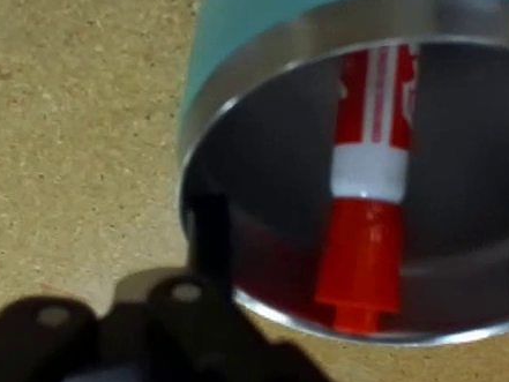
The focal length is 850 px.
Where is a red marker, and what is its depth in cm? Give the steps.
Pixel: (358, 286)
Endpoints: (331, 185), (404, 191)
Size in the image = √((404 − 331)² + (191 − 185)²) = 73 px
Actual size ≈ 1.5 cm
Depth = focal length × actual size ÷ size in the image = 850 × 1.5 ÷ 73 = 17.5 cm
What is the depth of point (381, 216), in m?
0.17
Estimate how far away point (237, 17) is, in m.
0.15
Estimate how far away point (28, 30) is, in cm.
28.0
